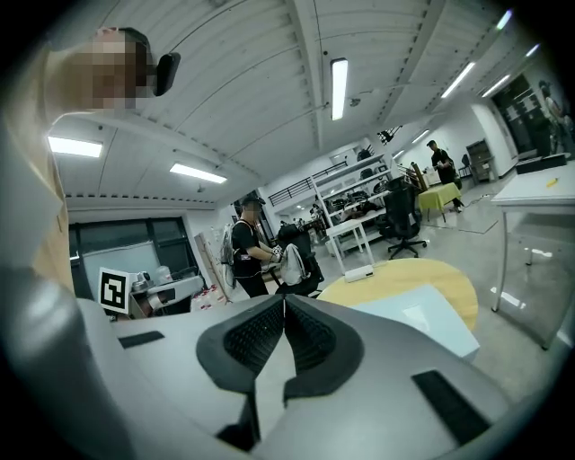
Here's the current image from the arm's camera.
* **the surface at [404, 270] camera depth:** 48 centimetres
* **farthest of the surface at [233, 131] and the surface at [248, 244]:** The surface at [233, 131]
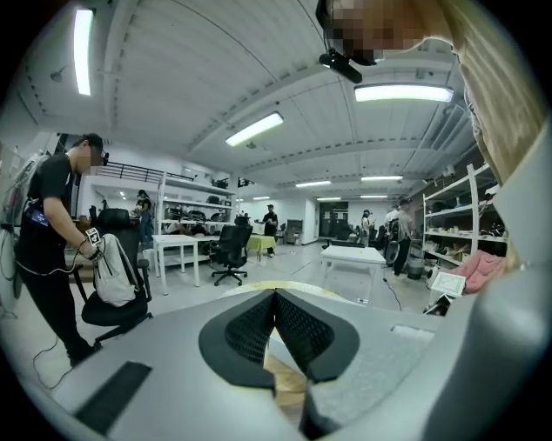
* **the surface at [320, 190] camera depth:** 576 centimetres
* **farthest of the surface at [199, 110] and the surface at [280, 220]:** The surface at [280, 220]
